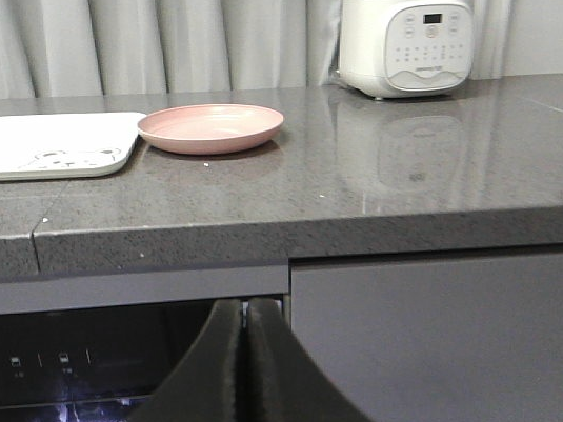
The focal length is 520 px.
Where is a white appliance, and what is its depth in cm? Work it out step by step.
Position in the image: (406, 34)
Endpoints: (341, 35), (473, 35)
Apparent size = 473 − 341 = 132 px
Actual size ≈ 21.8 cm
Distance = focal length × actual size / apparent size = 520 × 21.8 / 132 = 85.9 cm
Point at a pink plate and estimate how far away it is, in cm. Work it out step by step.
Position in the image: (226, 128)
Endpoints: (139, 129), (278, 129)
Apparent size = 278 − 139 = 139 px
Actual size ≈ 19.1 cm
Distance = focal length × actual size / apparent size = 520 × 19.1 / 139 = 71.5 cm
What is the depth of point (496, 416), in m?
0.603
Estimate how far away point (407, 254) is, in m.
0.505
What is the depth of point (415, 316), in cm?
53.1
